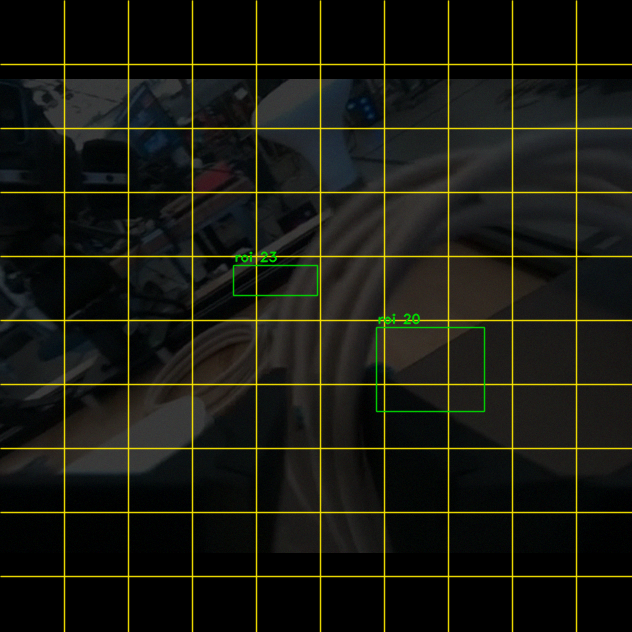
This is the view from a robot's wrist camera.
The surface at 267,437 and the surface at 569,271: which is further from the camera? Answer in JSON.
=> {"value": "surface at 569,271"}
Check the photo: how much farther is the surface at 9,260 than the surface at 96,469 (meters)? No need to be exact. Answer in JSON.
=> {"value_m": 0.19}
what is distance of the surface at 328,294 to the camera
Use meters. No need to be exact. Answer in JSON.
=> {"value_m": 0.11}
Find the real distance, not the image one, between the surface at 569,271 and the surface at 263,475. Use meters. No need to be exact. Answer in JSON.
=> {"value_m": 0.26}
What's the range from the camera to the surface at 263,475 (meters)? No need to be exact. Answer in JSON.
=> {"value_m": 0.06}
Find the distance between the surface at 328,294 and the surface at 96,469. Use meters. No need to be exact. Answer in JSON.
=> {"value_m": 0.17}
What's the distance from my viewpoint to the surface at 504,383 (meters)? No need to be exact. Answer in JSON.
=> {"value_m": 0.23}
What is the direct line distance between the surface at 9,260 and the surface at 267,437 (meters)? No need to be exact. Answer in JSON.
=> {"value_m": 0.44}
